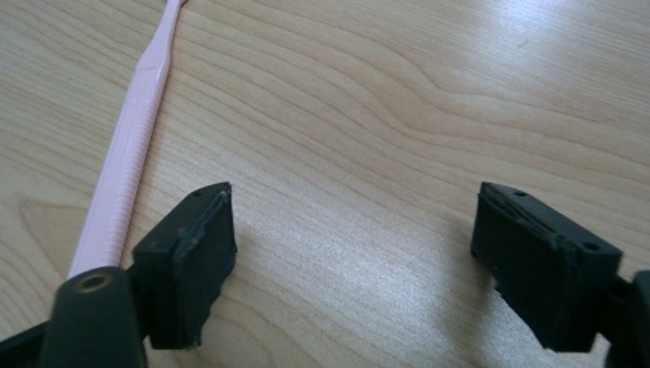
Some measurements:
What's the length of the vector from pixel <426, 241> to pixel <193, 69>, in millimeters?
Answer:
about 119 millimeters
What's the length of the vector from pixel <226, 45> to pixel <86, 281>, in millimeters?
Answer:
about 124 millimeters
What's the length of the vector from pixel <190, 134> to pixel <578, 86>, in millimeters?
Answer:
about 160 millimeters
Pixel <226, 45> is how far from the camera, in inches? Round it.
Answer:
about 6 inches
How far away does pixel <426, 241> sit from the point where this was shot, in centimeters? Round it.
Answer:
about 11 centimeters
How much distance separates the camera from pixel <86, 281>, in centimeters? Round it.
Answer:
about 6 centimeters
